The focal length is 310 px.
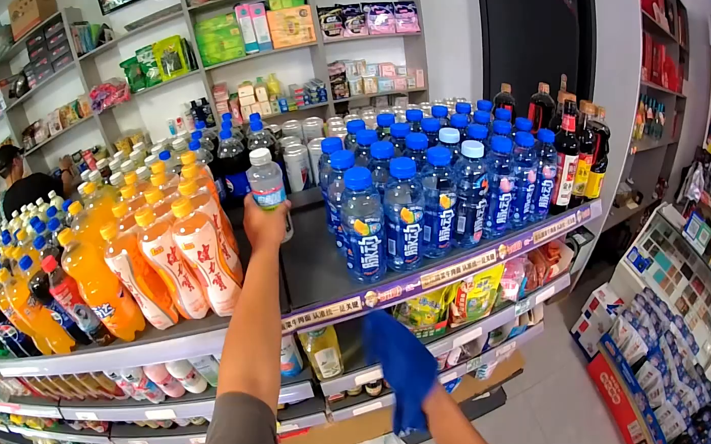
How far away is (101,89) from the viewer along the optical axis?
122.4cm

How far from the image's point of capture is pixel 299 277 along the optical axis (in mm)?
577

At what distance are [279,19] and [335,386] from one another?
70.38 inches

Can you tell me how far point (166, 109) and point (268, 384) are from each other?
1.959 metres

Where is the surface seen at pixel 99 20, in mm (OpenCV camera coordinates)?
(-1488, -1312, 1119)

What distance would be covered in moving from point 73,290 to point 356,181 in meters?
0.523

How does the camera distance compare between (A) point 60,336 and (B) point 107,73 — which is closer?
(A) point 60,336

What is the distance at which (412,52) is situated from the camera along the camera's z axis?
199.2 centimetres

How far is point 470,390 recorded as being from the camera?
1.104 meters

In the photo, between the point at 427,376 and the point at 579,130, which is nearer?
the point at 427,376

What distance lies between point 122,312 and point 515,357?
1.484m

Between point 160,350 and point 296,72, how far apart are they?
192.5cm

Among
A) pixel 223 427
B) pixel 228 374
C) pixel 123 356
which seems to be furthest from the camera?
pixel 123 356

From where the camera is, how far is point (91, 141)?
1597mm

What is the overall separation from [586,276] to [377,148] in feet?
7.321

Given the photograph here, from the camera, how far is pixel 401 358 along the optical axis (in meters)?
0.377

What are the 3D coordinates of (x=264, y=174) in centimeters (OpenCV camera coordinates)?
(-17.5, -9.4, 58.8)

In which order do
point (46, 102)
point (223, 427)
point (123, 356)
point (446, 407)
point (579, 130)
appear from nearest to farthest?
1. point (223, 427)
2. point (446, 407)
3. point (123, 356)
4. point (579, 130)
5. point (46, 102)

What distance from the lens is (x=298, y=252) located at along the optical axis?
645mm

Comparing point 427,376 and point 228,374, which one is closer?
point 228,374

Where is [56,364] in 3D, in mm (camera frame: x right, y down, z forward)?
(-660, 321, 398)

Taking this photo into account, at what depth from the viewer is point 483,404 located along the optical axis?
1314mm

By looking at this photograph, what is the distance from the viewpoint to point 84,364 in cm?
45.4
